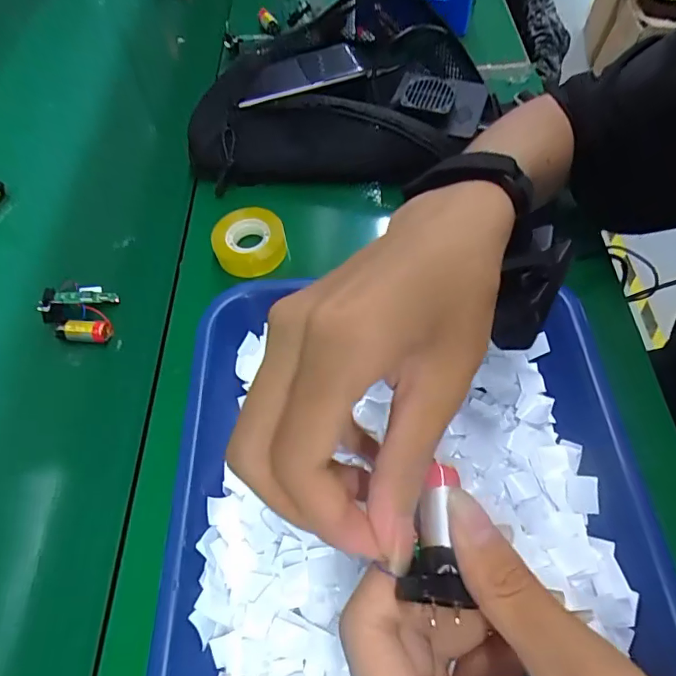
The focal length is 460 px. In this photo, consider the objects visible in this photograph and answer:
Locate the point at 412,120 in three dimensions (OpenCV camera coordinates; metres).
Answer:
(0.060, -0.177, 0.371)

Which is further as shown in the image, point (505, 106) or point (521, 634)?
point (505, 106)

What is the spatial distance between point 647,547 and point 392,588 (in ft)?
0.547

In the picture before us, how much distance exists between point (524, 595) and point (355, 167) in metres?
0.351

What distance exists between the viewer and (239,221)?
0.374m

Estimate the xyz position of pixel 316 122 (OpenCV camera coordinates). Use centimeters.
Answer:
(-1.8, -18.4, 38.8)

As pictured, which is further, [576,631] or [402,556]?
[402,556]

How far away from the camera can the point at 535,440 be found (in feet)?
0.899

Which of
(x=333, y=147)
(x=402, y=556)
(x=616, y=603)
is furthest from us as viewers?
(x=333, y=147)

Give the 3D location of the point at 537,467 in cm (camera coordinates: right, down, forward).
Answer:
(11.7, 7.6, 26.8)

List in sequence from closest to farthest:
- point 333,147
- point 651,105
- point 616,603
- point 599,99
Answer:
point 616,603 < point 651,105 < point 599,99 < point 333,147

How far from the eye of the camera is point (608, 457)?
0.852 ft

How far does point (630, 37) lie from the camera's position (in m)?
1.619

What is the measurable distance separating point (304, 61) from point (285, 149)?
0.352 ft

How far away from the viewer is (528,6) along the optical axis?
0.954m

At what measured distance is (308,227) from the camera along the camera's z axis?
471 millimetres

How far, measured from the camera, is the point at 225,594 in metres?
0.239

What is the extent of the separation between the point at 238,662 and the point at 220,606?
0.027m

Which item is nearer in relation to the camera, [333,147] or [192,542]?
[192,542]

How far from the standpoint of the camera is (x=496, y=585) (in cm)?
13.6

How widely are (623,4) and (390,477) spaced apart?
7.003 feet

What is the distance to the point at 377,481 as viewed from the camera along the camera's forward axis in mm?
151

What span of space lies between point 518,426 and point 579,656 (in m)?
0.174
